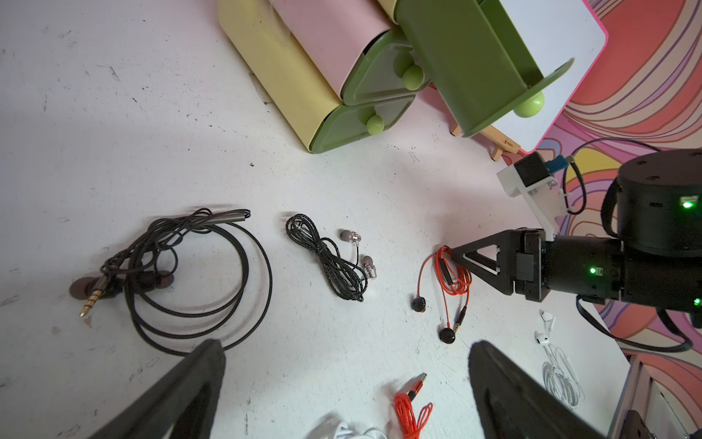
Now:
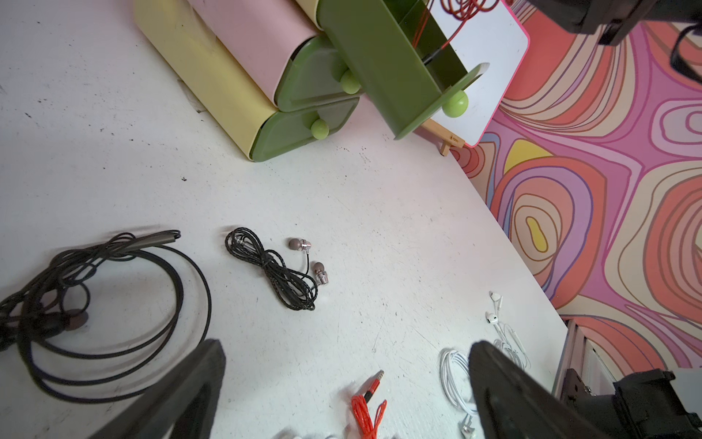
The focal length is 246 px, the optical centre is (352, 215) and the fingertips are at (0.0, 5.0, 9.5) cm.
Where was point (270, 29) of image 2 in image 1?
[345, 23]
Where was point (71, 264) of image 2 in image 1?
[164, 231]
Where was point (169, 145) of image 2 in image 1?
[240, 132]
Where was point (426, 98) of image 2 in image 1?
[508, 93]
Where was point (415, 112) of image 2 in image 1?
[492, 108]
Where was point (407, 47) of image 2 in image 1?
[492, 40]
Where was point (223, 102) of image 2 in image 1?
[290, 94]
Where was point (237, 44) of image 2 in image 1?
[310, 39]
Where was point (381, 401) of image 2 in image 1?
[425, 403]
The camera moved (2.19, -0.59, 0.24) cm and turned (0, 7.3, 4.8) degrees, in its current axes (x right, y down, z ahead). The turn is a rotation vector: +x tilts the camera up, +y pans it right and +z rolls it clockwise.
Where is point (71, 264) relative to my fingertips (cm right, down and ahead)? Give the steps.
In image 1: (164, 231)
Lens distortion: small
Corrected for the turn = (164, 231) rotated by (0, -7.3, -4.8) degrees = (111, 252)
Disparity in x = 111 − 71 = 40 px
Pixels from centre = 111 − 352 = -241 px
Depth = (focal length × move right − pixels from centre × move ahead) ÷ disparity = (246 × 2.19 − (-241) × 0.24) ÷ 40 = (538.74 − (-57.84)) ÷ 40 = 596.58 ÷ 40 = 14.9 cm
Right of the camera ≈ -17.1 cm
Down from the camera ≈ 2.8 cm
From the fingertips = (right, down, depth) − fingertips = (-17.1, 2.8, 14.9) − (0.0, 5.0, 9.5) = (-17.1, -2.2, 5.4) cm
Between the fingers? no
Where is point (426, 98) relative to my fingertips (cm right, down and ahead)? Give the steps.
In image 1: (508, 93)
Lens distortion: small
Corrected for the turn = (508, 93) rotated by (0, -7.3, -4.8) degrees = (457, 90)
Disparity in x = 457 − 426 = 31 px
Pixels from centre = 457 − 352 = 105 px
Depth = (focal length × move right − pixels from centre × move ahead) ÷ disparity = (246 × 2.19 − 105 × 0.24) ÷ 31 = (538.74 − 25.2) ÷ 31 = 513.54 ÷ 31 = 16.6 cm
Right of the camera ≈ 5.0 cm
Down from the camera ≈ -7.4 cm
From the fingertips = (right, down, depth) − fingertips = (5.0, -7.4, 16.6) − (0.0, 5.0, 9.5) = (5.0, -12.4, 7.1) cm
Between the fingers? no
